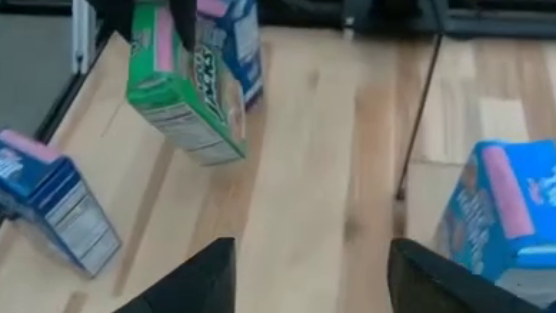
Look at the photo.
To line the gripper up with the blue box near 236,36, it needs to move 0.04 metres to the left.
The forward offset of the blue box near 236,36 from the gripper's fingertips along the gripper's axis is 0.35 metres.
